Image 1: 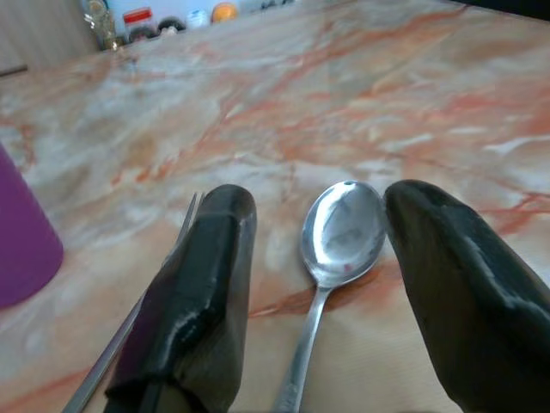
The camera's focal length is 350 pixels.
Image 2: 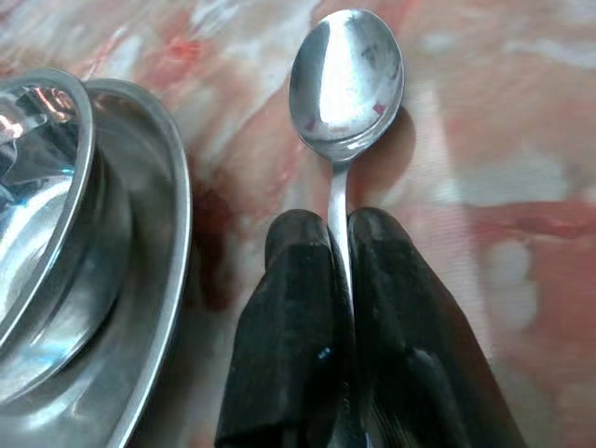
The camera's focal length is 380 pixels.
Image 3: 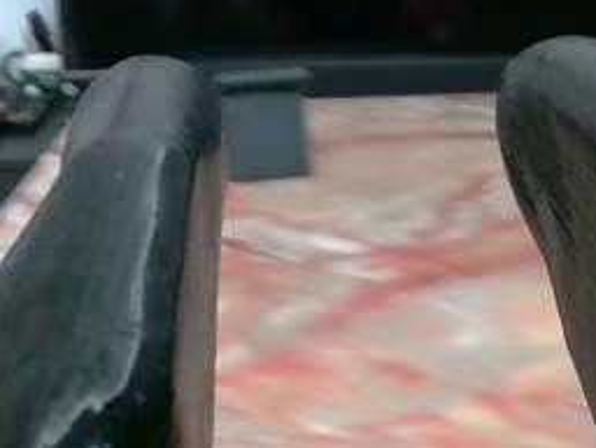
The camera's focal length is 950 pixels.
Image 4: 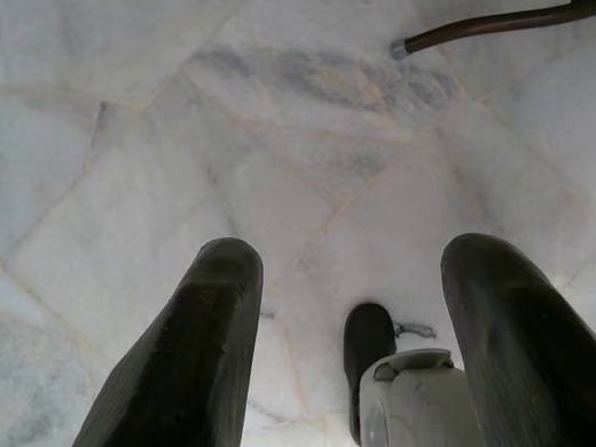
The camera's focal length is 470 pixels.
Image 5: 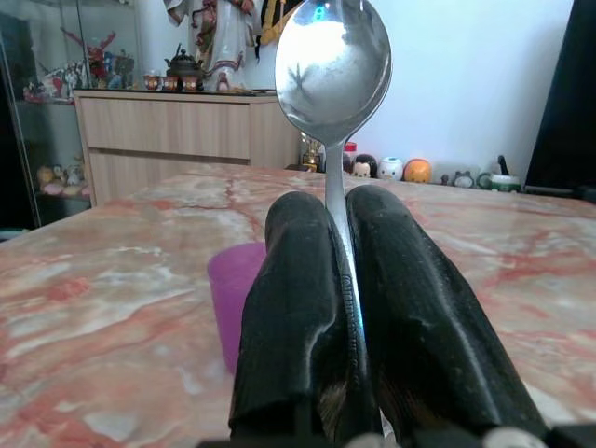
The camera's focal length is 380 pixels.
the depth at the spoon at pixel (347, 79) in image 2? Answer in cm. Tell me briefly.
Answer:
Estimated at 12.6 cm.
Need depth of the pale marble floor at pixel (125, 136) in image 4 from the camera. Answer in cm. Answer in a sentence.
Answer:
The camera is 69.4 cm from the pale marble floor at pixel (125, 136) in image 4.
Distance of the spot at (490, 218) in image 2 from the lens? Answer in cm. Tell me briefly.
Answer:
About 10.6 cm from the camera.
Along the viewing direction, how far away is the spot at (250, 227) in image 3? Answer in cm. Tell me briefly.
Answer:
60.7 cm from the camera.
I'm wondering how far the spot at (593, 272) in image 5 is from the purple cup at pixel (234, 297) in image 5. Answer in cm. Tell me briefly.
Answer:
Approximately 46.3 cm.
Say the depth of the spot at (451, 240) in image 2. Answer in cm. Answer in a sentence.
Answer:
The camera is 10.8 cm from the spot at (451, 240) in image 2.
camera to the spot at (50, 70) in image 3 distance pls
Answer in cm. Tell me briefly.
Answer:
154.5 cm or so.
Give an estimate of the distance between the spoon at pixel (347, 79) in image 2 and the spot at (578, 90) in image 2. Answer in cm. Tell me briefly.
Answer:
About 7.0 cm apart.
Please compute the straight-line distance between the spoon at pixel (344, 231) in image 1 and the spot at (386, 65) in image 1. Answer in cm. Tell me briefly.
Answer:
Estimated: 25.8 cm.
